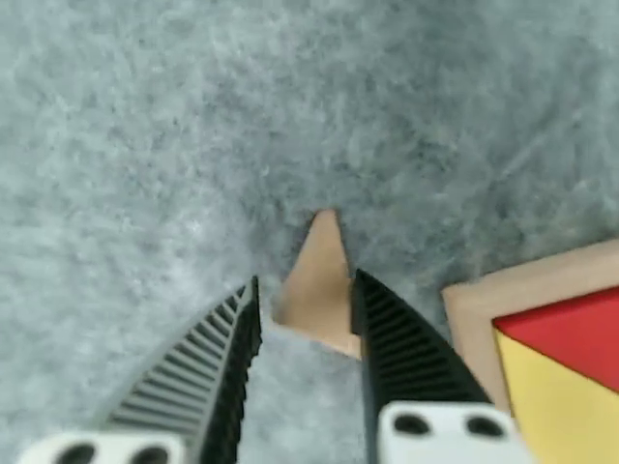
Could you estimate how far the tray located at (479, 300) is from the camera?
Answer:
127 mm.
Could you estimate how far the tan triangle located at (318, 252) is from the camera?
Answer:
129 mm.
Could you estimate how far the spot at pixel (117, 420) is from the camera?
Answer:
78 mm.
